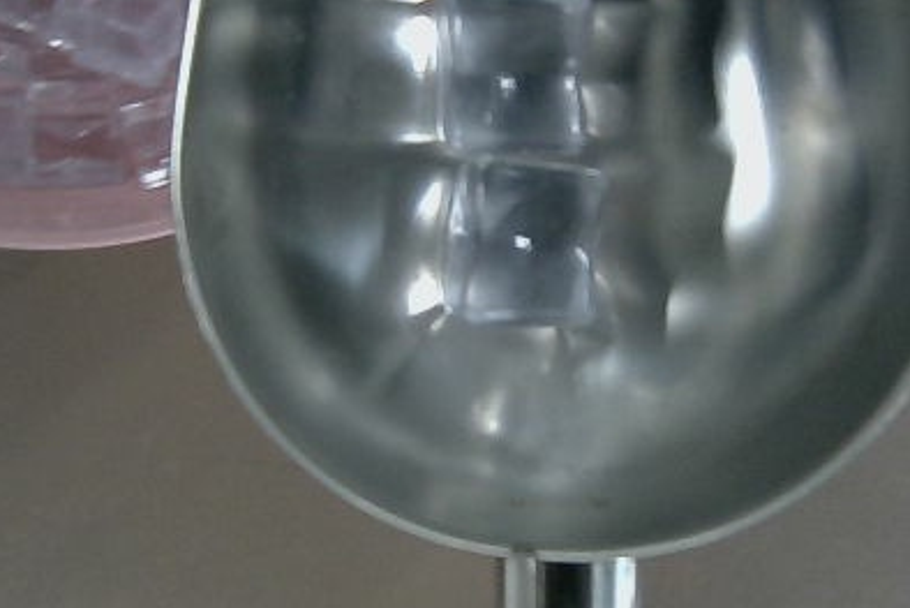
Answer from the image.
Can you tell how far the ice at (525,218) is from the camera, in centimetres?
13.8

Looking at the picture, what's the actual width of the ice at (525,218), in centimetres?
1.9

